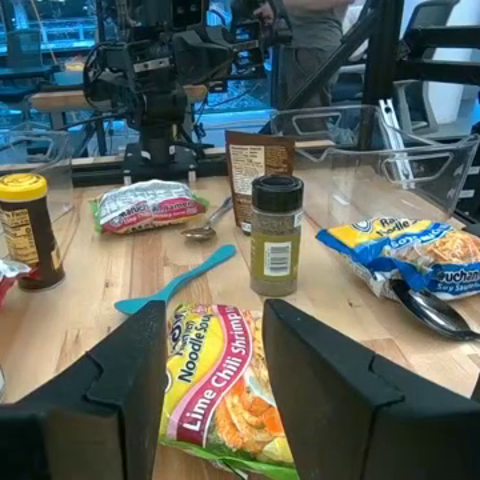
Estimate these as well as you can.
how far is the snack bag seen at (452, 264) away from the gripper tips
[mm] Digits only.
331
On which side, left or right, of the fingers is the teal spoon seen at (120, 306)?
left
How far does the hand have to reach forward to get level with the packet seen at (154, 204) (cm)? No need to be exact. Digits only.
43
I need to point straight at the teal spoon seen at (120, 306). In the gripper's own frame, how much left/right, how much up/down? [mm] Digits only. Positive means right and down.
-64, 124
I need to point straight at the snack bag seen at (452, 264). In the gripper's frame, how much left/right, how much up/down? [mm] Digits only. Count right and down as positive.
216, 83
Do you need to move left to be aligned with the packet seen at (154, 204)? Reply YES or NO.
YES.
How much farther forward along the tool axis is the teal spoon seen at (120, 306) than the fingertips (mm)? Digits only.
240
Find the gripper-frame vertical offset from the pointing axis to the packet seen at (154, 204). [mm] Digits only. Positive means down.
82
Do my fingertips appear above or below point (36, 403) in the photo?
Above.
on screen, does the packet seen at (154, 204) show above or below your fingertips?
Above.
